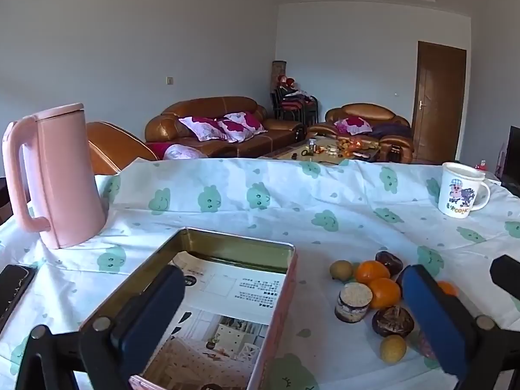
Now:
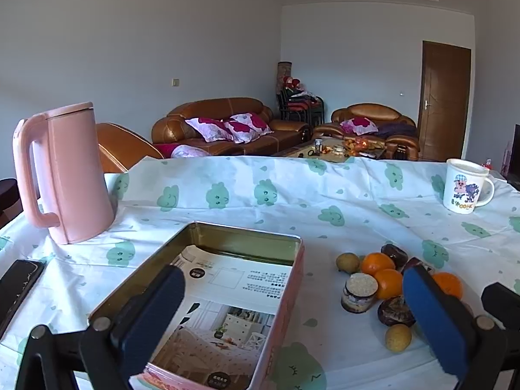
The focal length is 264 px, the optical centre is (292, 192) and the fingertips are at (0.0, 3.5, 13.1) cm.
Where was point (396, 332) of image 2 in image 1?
[390, 343]
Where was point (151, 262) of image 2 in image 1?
[143, 268]
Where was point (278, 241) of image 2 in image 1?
[270, 248]
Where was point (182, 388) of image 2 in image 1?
out of view
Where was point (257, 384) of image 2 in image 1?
out of view
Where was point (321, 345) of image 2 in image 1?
[314, 356]
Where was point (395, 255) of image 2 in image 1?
[390, 262]
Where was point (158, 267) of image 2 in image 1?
[151, 273]
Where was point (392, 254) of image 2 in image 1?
[387, 262]
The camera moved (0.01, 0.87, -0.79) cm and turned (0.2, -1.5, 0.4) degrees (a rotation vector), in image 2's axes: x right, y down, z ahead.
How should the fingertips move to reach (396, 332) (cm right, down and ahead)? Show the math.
Same point in image 1: (390, 343)
Lens distortion: too large to triangulate
Estimated depth ≈ 19.7 cm
Right of the camera ≈ 9.2 cm
Down from the camera ≈ 12.5 cm
Offset = (right, down, depth) − fingertips = (9.2, 12.5, 19.7) − (0.0, 3.5, 13.1) = (9.2, 9.0, 6.6) cm
If I closed now, would that point be between the fingertips? no
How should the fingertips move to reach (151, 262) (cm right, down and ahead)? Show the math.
Same point in image 1: (143, 268)
Lens distortion: too large to triangulate
Estimated depth ≈ 24.2 cm
Right of the camera ≈ -14.9 cm
Down from the camera ≈ 7.4 cm
Offset = (right, down, depth) − fingertips = (-14.9, 7.4, 24.2) − (0.0, 3.5, 13.1) = (-14.9, 3.9, 11.1) cm
If I closed now, would that point be between the fingertips? no
